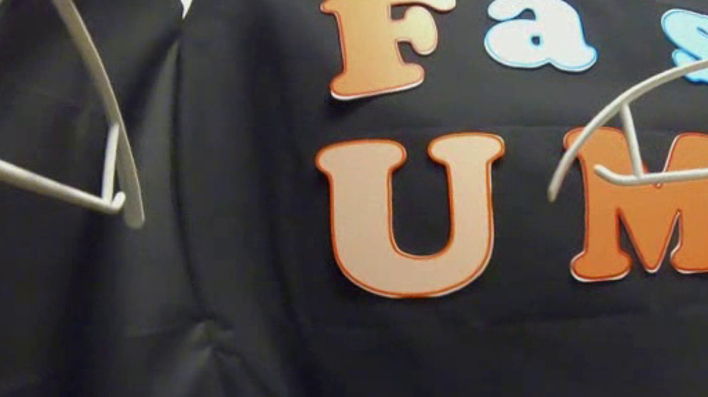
How far from the camera would you say point <638, 212> is?
(1) 405 millimetres (2) 1142 millimetres (3) 680 millimetres
Answer: (3)
Find the depth of point <392, 368>.
(1) 97 millimetres (2) 746 millimetres (3) 378 millimetres (4) 192 millimetres
Answer: (2)
depth from camera for point <512, 141>
(1) 1676 millimetres (2) 765 millimetres (3) 517 millimetres (4) 1132 millimetres
Answer: (2)
Depth of point <700, 0> from the viewer?
(1) 341 millimetres (2) 737 millimetres (3) 1590 millimetres
Answer: (2)
